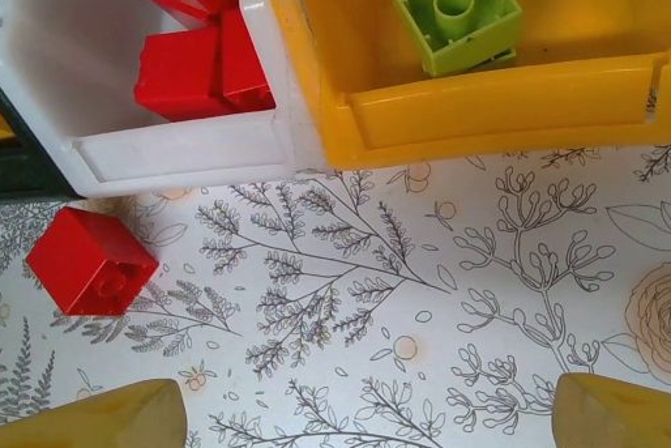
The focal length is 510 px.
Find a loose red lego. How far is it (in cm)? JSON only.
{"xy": [90, 261], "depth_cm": 21.4}
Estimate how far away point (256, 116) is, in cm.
18.3
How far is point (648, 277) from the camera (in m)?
0.171
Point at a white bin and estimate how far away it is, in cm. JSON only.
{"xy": [136, 154], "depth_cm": 20.5}
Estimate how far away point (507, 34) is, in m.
0.163
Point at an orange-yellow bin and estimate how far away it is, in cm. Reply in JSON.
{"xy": [503, 102], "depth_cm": 15.7}
